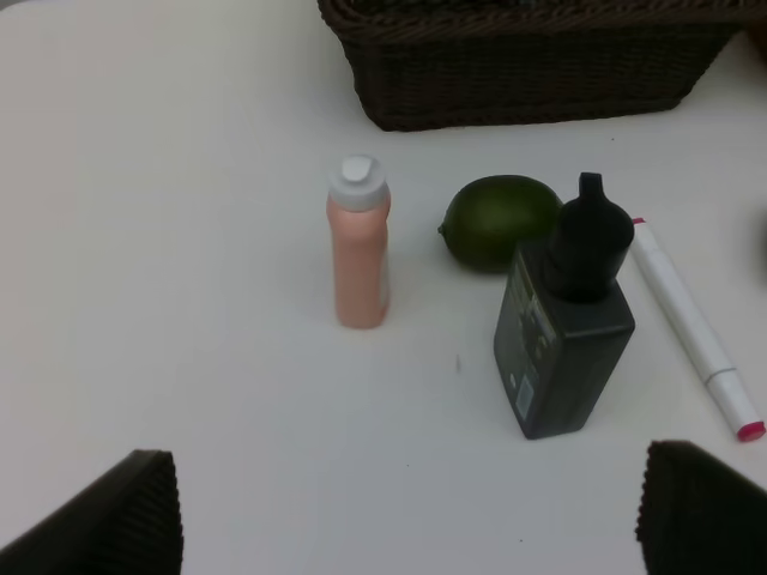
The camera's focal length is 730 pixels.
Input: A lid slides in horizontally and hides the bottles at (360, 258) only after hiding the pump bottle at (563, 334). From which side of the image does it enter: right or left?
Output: right
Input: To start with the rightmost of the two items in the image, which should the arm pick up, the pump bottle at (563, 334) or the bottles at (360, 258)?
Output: the pump bottle
